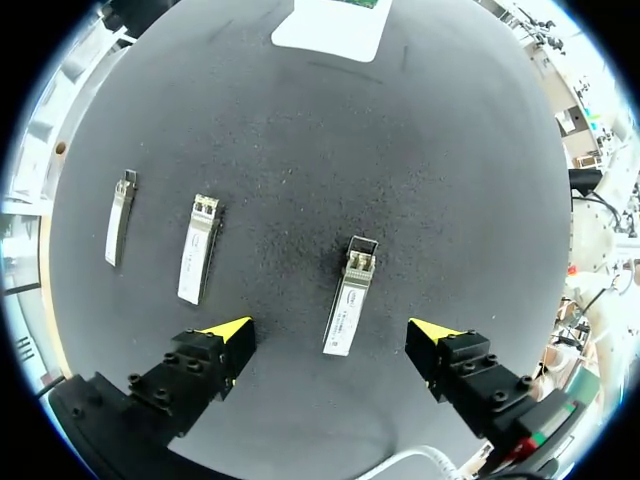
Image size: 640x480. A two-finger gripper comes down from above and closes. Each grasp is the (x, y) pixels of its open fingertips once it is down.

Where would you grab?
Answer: [[173, 241], [227, 261]]

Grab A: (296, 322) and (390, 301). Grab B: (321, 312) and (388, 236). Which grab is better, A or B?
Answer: A

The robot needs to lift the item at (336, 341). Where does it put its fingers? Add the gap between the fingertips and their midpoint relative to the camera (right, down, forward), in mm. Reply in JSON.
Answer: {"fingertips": [[313, 298], [378, 309]], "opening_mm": 37, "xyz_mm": [9, 32, 108]}

